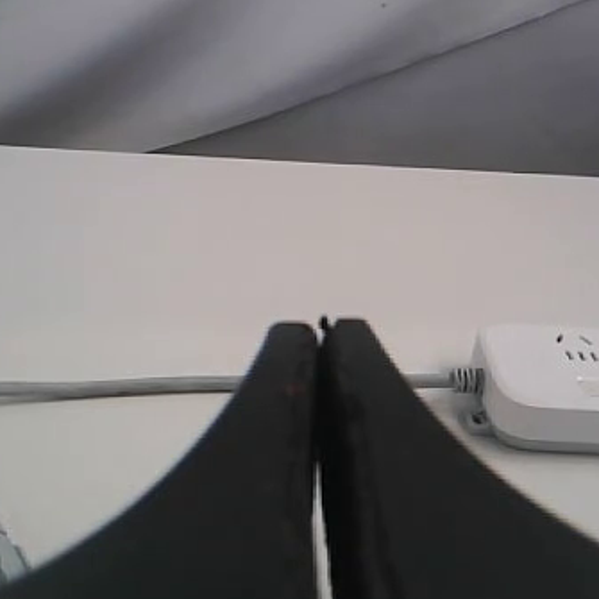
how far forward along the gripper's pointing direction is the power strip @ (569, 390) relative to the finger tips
Around 26 cm forward.

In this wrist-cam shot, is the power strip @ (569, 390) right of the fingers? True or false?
True

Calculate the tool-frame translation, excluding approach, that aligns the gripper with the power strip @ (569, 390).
It's 12 cm right and 16 cm down in the gripper's frame.

